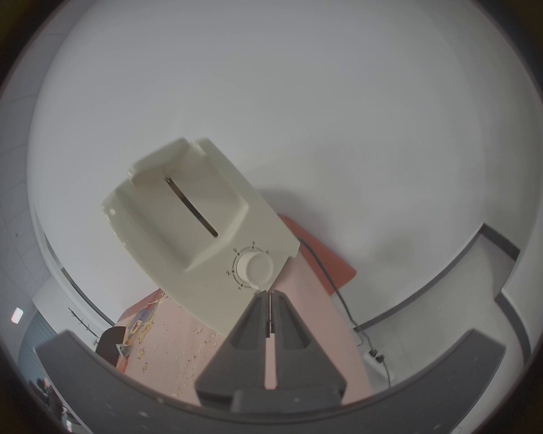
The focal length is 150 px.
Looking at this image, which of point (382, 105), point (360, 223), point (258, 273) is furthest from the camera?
point (360, 223)

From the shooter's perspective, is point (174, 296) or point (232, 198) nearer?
point (174, 296)

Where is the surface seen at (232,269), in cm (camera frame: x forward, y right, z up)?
(11.1, -3.1, -4.2)

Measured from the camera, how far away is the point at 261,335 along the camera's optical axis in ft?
0.180

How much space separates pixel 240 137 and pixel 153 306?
0.518 metres

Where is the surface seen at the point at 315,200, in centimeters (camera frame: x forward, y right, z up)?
(29.8, 9.1, 3.5)

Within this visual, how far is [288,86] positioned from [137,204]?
284 millimetres

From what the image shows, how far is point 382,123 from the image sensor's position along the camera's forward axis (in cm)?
21.9

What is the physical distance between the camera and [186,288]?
0.295ft

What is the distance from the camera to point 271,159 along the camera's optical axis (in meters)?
0.268

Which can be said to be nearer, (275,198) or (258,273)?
(258,273)

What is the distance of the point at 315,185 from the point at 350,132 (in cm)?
12.5

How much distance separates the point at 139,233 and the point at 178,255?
0.031 meters

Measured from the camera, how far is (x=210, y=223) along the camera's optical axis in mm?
113

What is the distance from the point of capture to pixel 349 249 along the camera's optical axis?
13.54 inches

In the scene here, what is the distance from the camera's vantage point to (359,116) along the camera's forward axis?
220mm

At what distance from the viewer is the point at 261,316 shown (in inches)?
2.62

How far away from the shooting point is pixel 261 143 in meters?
0.253

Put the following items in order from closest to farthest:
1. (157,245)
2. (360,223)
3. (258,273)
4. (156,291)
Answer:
(157,245), (258,273), (360,223), (156,291)

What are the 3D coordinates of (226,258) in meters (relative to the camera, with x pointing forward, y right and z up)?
(0.110, -0.036, -0.032)

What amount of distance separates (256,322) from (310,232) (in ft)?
0.924

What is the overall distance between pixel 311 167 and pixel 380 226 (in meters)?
0.233

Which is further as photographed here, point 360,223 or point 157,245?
point 360,223
